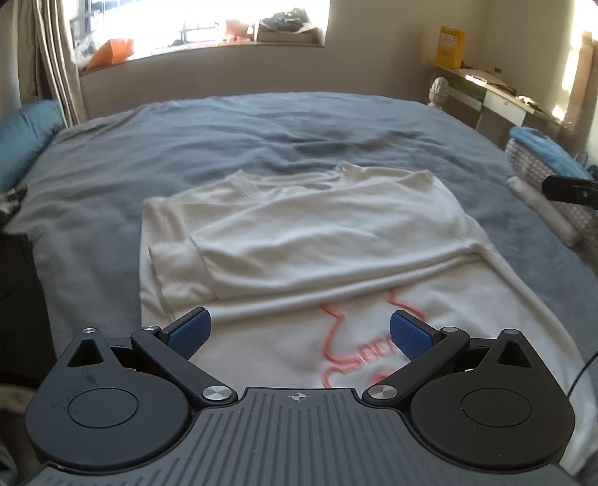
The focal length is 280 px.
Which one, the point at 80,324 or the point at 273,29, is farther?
the point at 273,29

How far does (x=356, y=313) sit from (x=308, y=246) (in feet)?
0.31

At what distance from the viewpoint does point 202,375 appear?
0.216ft

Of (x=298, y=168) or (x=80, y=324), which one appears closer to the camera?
(x=80, y=324)

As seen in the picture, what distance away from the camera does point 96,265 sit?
289 mm

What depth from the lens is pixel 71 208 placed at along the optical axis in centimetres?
36.3

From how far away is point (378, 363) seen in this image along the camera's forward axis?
0.763 ft

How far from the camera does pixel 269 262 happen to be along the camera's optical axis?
0.30m

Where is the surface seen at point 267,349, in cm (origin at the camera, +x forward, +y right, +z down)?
(23.8, -2.9, 9.3)

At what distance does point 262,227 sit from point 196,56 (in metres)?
1.39

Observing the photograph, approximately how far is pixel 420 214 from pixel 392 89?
62.18 inches

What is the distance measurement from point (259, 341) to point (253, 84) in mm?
1520

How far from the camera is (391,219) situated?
36.9 centimetres

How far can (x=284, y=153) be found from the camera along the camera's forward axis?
1.667 ft

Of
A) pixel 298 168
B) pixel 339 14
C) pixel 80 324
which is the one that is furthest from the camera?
pixel 339 14

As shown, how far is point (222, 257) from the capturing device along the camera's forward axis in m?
0.28

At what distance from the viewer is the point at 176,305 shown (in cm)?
24.6

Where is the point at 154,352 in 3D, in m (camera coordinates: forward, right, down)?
(0.074, -0.045, 0.033)

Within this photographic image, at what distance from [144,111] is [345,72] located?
1221 mm

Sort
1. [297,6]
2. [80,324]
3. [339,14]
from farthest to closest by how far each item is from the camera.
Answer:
[297,6] → [339,14] → [80,324]

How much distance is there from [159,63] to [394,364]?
5.408 ft

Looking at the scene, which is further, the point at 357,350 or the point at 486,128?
the point at 486,128

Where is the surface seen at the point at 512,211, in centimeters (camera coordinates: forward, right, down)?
(45.0, 43.7, -7.1)
